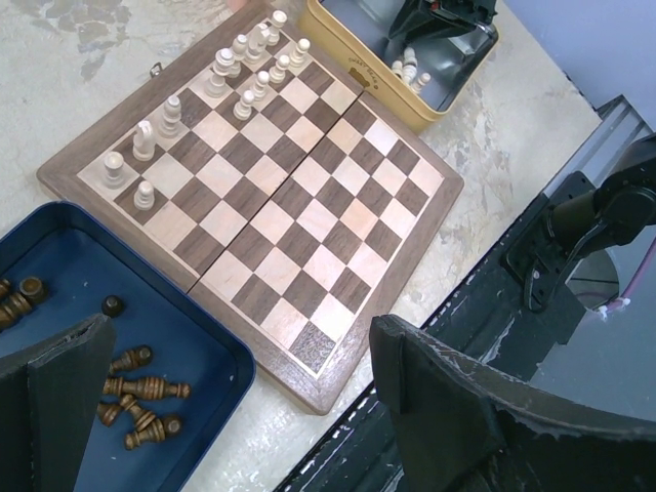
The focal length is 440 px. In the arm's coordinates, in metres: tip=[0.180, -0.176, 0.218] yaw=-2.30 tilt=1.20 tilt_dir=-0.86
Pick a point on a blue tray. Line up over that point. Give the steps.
Blue tray: pixel (59, 246)
Spot straight below the gripper: (173, 370)
Offset right in the picture ≈ -0.091 m
Offset up in the picture ≈ 0.087 m
Picture right, in the arm's axes = (cos(yaw), sin(yaw)) = (cos(-2.30), sin(-2.30)) = (-0.666, -0.746)
Picture up, in the arm's axes = (-sin(yaw), cos(yaw)) = (0.746, -0.666)
Move = offset right * picture right + offset up * picture up = -0.091 * (-0.666, -0.746) + 0.087 * (0.746, -0.666) = (0.126, 0.010) m
Target = tip + move = (0.180, -0.176) + (0.126, 0.010) = (0.306, -0.166) m
Length of the move = sqrt(0.126^2 + 0.010^2) = 0.126 m
Lined up to begin with (within 0.02 m)? 0.126 >= 0.02, so no
